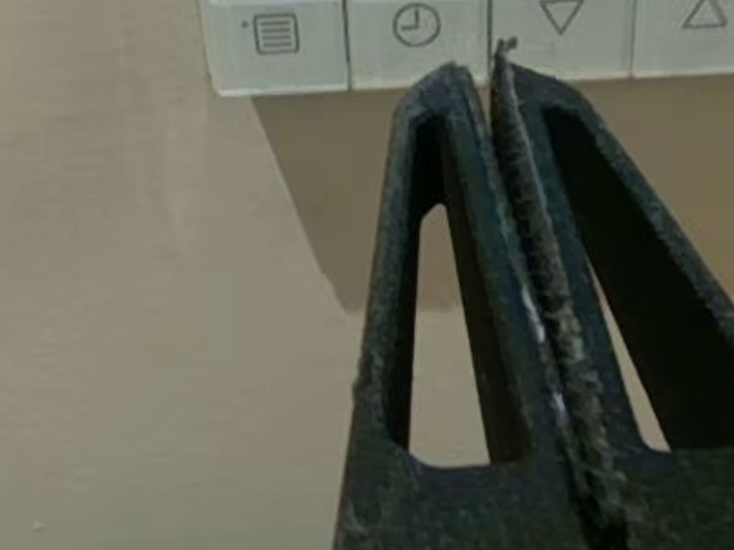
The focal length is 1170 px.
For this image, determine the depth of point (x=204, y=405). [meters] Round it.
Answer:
0.18 m.
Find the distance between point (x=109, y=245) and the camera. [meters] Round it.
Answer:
0.16 m.
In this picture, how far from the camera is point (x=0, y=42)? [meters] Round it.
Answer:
0.14 m.
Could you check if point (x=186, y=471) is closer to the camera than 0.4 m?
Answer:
Yes.
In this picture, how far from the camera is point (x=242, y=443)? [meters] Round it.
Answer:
0.18 m.
